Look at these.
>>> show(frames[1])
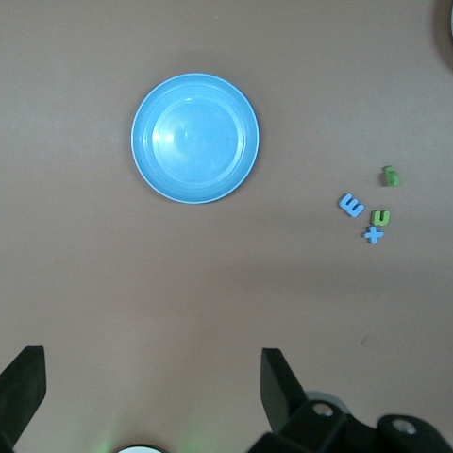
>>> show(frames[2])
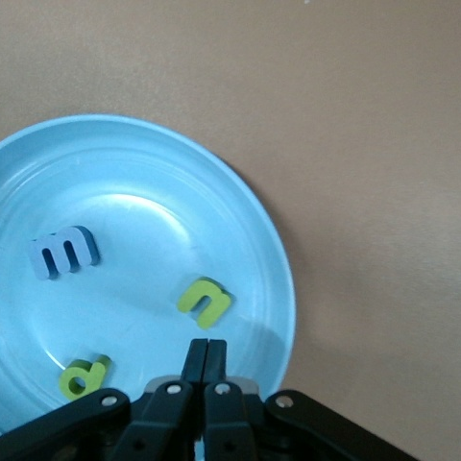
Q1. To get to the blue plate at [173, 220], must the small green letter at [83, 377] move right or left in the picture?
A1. right

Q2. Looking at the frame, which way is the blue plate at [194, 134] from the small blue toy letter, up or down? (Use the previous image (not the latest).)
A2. up

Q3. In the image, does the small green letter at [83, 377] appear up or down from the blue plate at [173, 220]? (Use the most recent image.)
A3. down

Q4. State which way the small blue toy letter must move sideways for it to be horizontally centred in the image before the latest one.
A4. left

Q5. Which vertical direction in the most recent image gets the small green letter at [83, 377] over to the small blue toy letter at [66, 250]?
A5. up

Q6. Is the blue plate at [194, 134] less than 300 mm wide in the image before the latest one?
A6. yes

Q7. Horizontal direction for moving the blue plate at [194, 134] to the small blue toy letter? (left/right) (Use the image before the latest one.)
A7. right

